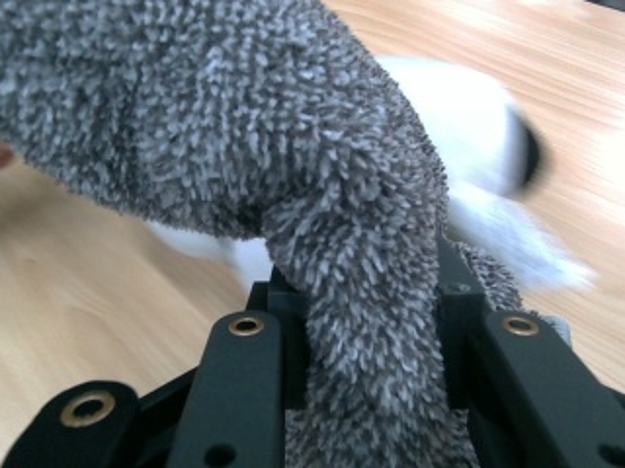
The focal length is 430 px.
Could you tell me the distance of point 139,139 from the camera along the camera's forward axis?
73 mm

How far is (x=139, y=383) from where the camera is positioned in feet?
0.815

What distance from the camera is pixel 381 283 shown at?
0.239ft

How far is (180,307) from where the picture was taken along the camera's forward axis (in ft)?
0.887

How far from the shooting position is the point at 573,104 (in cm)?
31.2

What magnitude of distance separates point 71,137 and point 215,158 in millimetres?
25

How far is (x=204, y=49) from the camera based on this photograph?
0.225 ft

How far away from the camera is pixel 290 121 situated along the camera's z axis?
6.9 centimetres

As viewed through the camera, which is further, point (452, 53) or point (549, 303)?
point (452, 53)

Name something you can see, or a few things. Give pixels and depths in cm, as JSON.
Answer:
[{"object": "grey fuzzy cloth", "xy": [233, 127], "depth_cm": 7.0}]

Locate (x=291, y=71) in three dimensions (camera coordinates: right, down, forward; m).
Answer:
(-0.003, -0.027, 0.070)

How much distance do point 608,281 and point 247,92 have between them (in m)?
0.257

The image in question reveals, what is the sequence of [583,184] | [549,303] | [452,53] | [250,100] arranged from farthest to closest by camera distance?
[452,53], [583,184], [549,303], [250,100]

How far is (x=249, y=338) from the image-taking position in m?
0.070

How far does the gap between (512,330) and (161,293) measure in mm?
246

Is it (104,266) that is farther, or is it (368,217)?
(104,266)

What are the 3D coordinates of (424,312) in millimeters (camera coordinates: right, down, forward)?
(20, 14, 74)
